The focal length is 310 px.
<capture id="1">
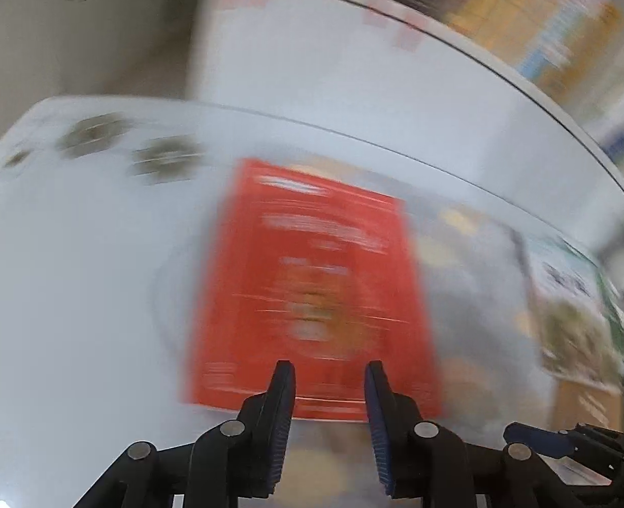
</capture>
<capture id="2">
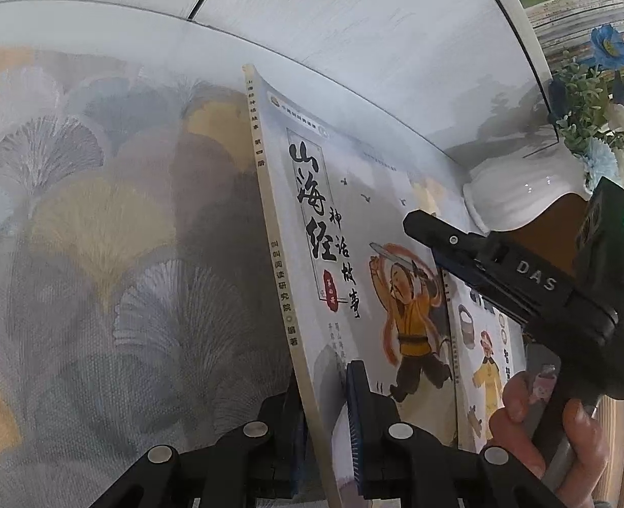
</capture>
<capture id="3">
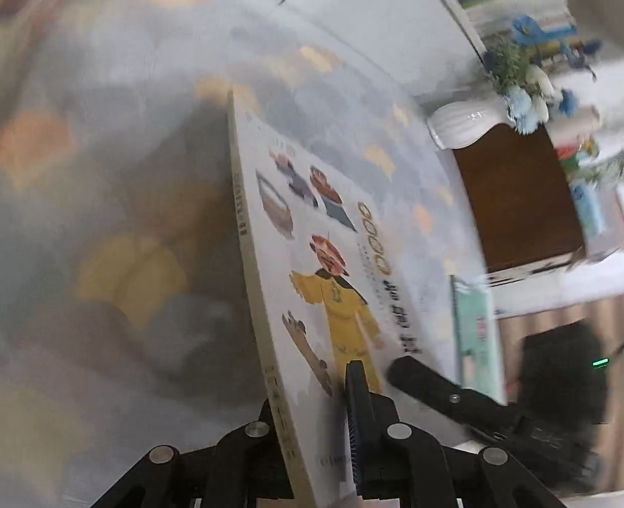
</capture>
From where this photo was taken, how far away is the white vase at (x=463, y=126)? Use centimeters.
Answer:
About 50.7 cm.
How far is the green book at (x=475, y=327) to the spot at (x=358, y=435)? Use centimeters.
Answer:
About 42.6 cm.
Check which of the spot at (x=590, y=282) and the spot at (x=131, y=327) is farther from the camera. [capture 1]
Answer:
The spot at (x=590, y=282).
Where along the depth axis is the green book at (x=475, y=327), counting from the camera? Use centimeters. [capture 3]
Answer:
About 42.2 cm.
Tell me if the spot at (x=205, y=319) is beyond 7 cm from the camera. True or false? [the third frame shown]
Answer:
True.
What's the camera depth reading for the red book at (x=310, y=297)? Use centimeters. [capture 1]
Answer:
About 21.4 cm.
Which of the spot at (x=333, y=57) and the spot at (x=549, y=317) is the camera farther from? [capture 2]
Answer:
The spot at (x=333, y=57).
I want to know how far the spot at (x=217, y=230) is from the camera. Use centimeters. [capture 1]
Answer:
About 23.4 cm.
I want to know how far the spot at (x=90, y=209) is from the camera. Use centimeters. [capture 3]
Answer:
About 11.9 cm.
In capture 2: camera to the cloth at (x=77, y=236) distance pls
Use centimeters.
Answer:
About 9.0 cm.
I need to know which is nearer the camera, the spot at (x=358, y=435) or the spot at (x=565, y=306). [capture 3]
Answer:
The spot at (x=358, y=435).
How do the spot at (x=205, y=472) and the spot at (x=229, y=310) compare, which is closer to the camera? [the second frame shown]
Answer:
The spot at (x=205, y=472).
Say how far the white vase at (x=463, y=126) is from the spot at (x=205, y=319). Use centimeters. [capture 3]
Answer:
About 56.4 cm.
